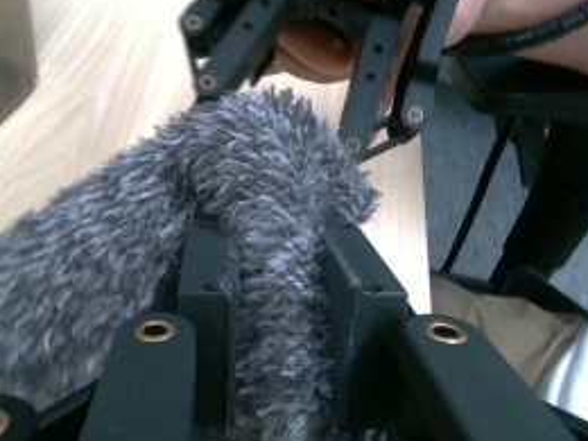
- the surface at x=467, y=184 depth estimate: 139 cm
- the surface at x=265, y=209 camera range: 10 cm
- 3D distance between the surface at x=265, y=209 and the surface at x=12, y=424: 6 cm
